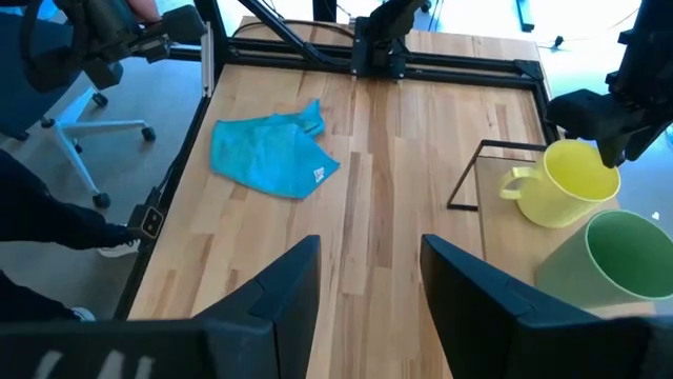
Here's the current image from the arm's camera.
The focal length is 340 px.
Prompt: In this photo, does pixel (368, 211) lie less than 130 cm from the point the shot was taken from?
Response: yes

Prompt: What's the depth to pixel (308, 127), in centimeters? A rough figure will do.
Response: 69

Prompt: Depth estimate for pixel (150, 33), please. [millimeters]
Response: 387

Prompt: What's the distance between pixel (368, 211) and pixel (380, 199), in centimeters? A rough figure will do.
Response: 3

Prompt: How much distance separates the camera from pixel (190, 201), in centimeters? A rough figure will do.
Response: 62

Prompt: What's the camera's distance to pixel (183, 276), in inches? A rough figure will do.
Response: 22

